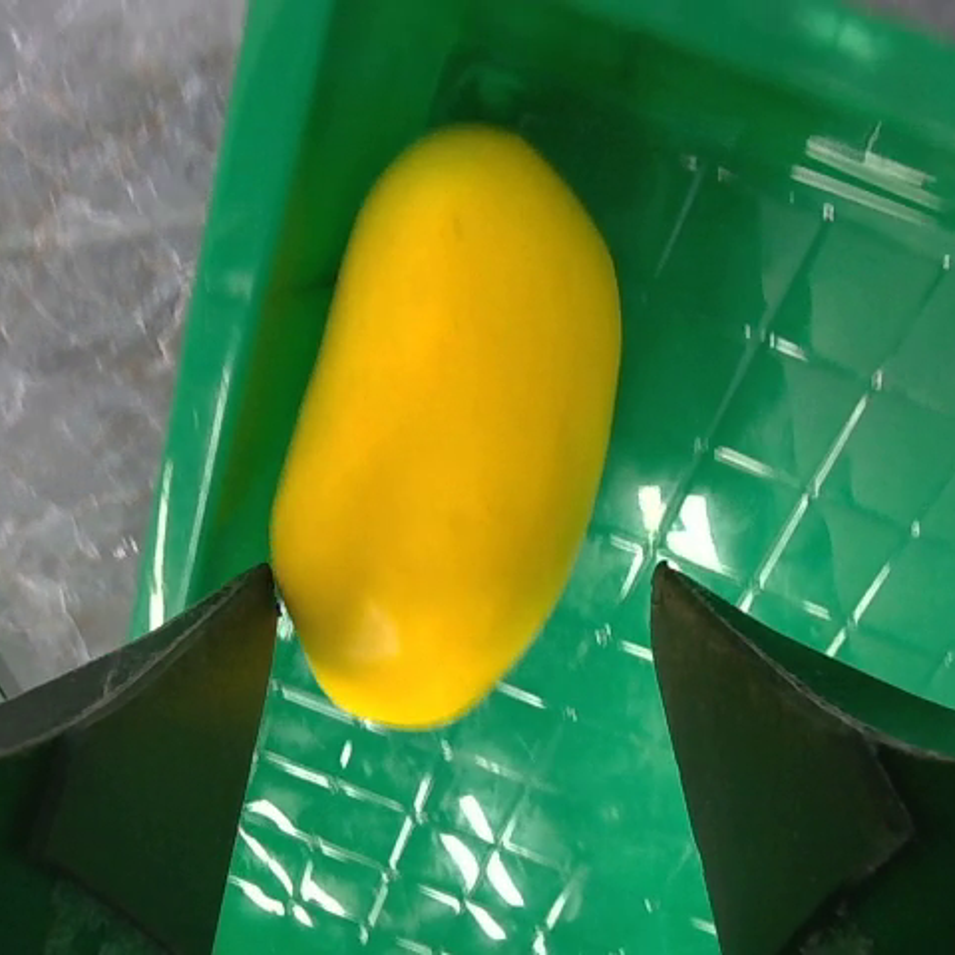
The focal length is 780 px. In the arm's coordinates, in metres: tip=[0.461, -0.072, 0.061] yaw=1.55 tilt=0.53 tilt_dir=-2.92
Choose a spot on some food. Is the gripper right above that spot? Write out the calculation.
Food: at (438, 488)
Spot straight below the gripper: (462, 587)
Error right in the image ≈ -0.001 m
Error up in the image ≈ 0.027 m
Image right, in the arm's axes = (cos(yaw), sin(yaw)) = (cos(1.55), sin(1.55)) = (0.021, 1.000)
Image up, in the arm's axes = (-sin(yaw), cos(yaw)) = (-1.000, 0.021)
Move = error right × image right + error up × image up = -0.001 × (0.021, 1.000) + 0.027 × (-1.000, 0.021) = (-0.027, 0.000) m
Target = tip + move = (0.461, -0.072) + (-0.027, 0.000) = (0.434, -0.072) m
Distance to move = √((-0.027)² + 0.000²) = 0.027 m
Lined up (within 0.02 m)? 0.027 ≥ 0.02, so no
